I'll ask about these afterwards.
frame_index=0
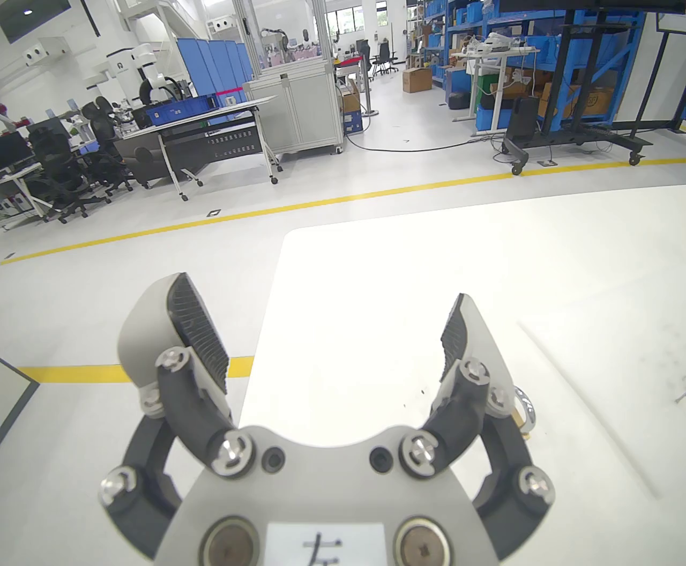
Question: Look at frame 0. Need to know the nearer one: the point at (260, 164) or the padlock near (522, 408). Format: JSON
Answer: {"estimate": "padlock near (522, 408)"}

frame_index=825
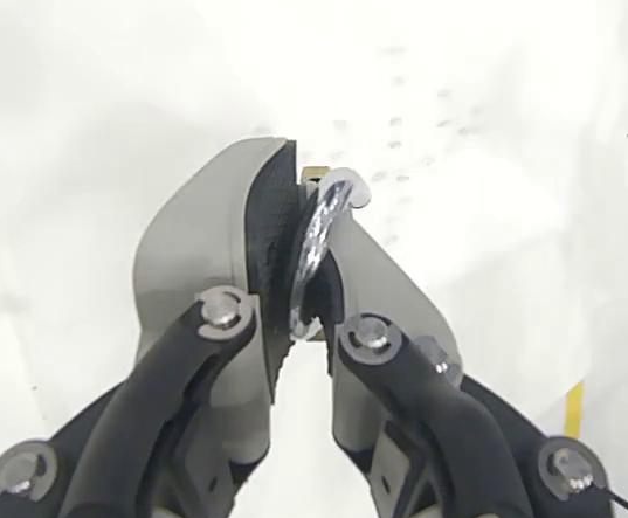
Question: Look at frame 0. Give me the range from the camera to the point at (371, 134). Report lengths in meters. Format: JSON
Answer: {"estimate_m": 3.36}

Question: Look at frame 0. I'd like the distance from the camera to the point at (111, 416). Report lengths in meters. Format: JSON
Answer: {"estimate_m": 1.09}

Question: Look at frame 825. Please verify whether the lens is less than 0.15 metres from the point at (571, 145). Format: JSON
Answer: {"estimate": false}

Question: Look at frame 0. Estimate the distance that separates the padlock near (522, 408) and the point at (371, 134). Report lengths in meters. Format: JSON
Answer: {"estimate_m": 3.77}

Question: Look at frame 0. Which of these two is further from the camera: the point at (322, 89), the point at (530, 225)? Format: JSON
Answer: {"estimate": "point at (322, 89)"}

